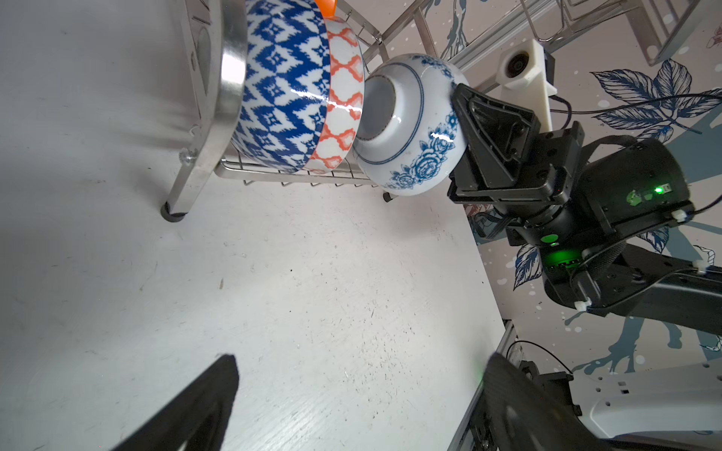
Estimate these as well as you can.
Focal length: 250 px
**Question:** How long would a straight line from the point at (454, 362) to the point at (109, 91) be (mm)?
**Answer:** 540 mm.

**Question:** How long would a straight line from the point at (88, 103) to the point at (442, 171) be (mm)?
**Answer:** 267 mm.

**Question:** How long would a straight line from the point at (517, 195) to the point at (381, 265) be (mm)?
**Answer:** 213 mm.

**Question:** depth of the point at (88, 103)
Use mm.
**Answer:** 183 mm.

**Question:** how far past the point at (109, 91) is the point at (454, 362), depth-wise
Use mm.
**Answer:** 246 mm.

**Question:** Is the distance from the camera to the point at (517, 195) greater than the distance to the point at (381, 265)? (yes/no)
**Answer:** No.

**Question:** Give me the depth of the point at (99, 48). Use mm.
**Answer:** 198 mm.

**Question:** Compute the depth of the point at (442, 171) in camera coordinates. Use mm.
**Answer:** 204 mm.

